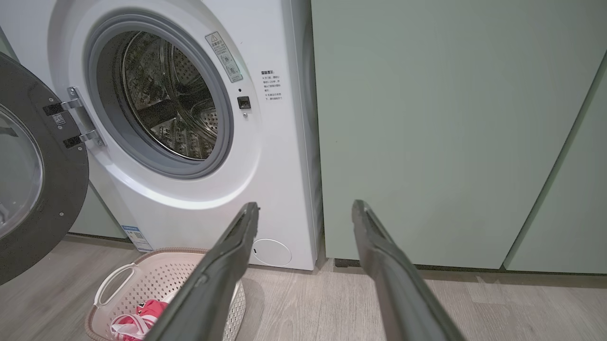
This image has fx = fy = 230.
(1) At what distance from the camera does the surface at 393,119 appear in cm?
Solution: I'd estimate 39.4 centimetres.
(2) depth of the surface at 89,229
(Unit: cm)
Solution: The surface at 89,229 sits about 76.2 centimetres away.
(3) What's the camera depth reading for the surface at 205,61 in cm?
Solution: The depth is 40.6 centimetres.
(4) Which is closer to where the photo was taken from, the surface at 121,41 or the surface at 153,227?
Solution: Pretty sure it's the surface at 121,41.
(5) I want to know how far the surface at 59,260 is from the camera. (Unit: cm)
Solution: I'd say 82.5 centimetres.
